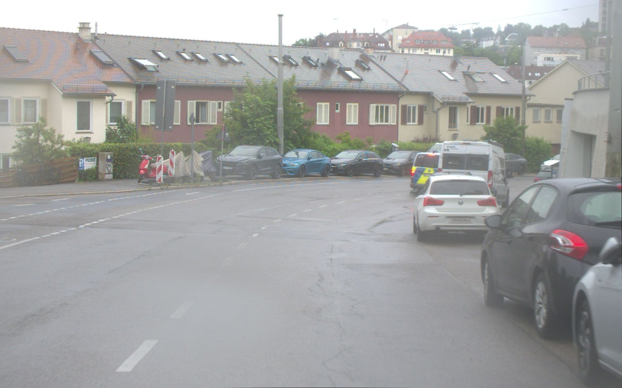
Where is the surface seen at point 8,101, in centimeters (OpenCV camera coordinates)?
(-1601, -470, 5923)

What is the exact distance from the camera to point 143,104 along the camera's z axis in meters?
64.4

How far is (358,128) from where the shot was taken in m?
76.8

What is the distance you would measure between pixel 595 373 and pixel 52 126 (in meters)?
45.5

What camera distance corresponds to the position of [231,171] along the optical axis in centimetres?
4936

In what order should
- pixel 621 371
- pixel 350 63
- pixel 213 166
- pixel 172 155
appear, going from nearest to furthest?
pixel 621 371
pixel 172 155
pixel 213 166
pixel 350 63

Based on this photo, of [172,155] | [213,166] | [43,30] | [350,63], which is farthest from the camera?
[350,63]

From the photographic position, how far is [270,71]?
7216 cm

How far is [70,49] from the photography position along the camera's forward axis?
63701 mm

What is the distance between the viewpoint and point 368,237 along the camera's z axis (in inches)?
949

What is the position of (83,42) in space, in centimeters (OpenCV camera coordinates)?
(-1322, -860, 6502)

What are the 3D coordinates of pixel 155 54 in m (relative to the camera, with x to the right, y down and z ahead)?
(-9.35, -8.23, 67.52)

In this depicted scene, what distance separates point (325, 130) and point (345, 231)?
36224 millimetres

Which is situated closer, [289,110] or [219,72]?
[289,110]

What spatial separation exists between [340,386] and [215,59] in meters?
63.2

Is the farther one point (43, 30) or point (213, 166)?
point (43, 30)

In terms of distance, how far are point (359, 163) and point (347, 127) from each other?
1555 cm

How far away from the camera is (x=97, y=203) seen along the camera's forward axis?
31.6 m

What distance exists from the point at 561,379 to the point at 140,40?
6253 centimetres

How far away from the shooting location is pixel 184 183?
44731mm

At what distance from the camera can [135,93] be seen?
63968 mm

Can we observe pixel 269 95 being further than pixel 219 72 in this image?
No

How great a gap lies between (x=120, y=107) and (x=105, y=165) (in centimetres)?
1836
